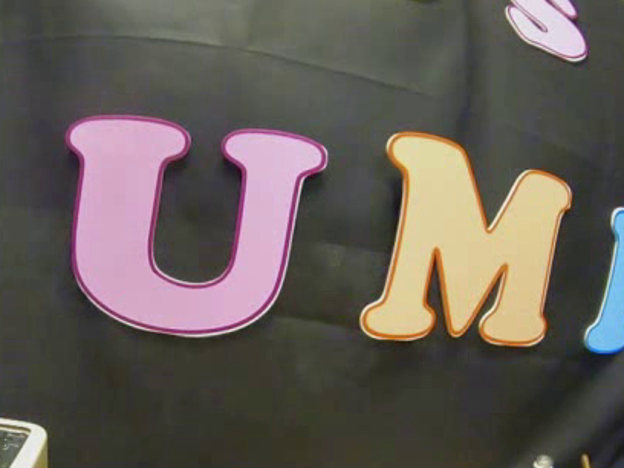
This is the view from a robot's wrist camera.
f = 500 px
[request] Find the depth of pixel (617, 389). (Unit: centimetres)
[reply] Approximately 78.8 centimetres.
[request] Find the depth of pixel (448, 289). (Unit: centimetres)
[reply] Approximately 64.9 centimetres.
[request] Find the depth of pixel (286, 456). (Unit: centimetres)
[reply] Approximately 59.2 centimetres.
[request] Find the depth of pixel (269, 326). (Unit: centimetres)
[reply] Approximately 58.7 centimetres.
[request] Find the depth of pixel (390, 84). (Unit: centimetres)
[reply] Approximately 64.3 centimetres.
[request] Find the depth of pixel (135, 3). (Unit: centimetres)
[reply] Approximately 55.5 centimetres.
